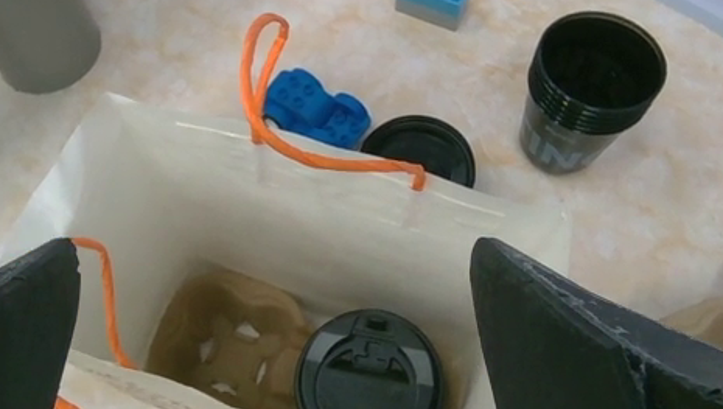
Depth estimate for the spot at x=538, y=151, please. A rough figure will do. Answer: The z-distance from the camera to the spot at x=538, y=151 is 0.57 metres.
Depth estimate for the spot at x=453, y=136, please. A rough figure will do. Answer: The z-distance from the camera to the spot at x=453, y=136 is 0.54 metres.
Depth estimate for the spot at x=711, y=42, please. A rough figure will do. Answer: The z-distance from the camera to the spot at x=711, y=42 is 0.66 metres.
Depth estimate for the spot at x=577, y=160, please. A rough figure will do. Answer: The z-distance from the camera to the spot at x=577, y=160 is 0.56 metres.
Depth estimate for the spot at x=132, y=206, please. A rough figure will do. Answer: The z-distance from the camera to the spot at x=132, y=206 is 0.35 metres.
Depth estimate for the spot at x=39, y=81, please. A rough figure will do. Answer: The z-distance from the camera to the spot at x=39, y=81 is 0.60 metres.
